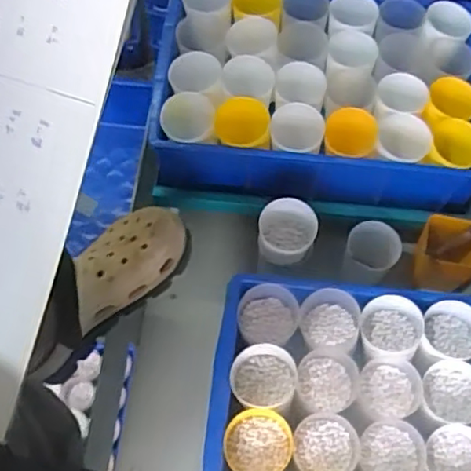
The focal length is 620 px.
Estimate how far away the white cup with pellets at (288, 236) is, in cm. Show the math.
Edges: (288, 197), (288, 266)
Real size ≈ 7.9 cm
Size in pixels = 266 - 197 = 69 px
Distance = focal length × real size / size in pixels = 620 × 7.9 / 69 = 71.0 cm
